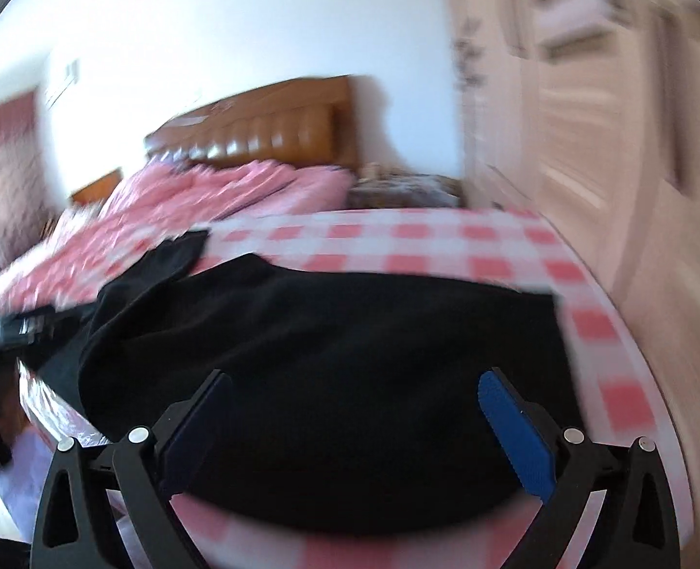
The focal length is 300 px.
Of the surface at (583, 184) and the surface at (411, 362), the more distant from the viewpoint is the surface at (583, 184).
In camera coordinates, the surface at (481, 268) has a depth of 359 mm.
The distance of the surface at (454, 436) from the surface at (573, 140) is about 460 mm.
